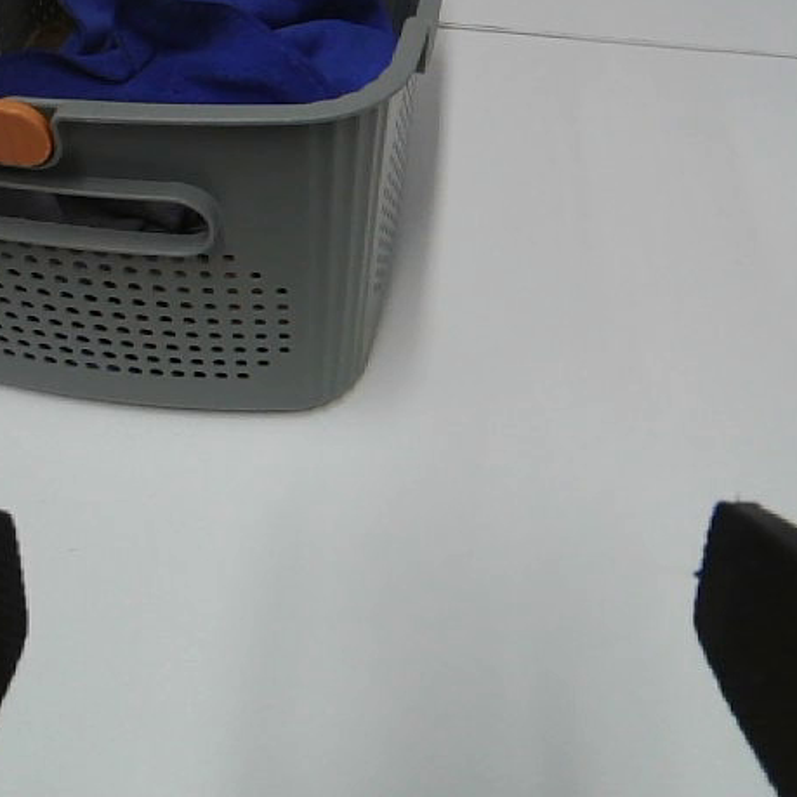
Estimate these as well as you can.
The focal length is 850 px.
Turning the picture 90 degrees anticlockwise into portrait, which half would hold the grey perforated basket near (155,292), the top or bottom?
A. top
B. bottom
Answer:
B
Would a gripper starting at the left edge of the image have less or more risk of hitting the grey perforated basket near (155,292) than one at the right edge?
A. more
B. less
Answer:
A
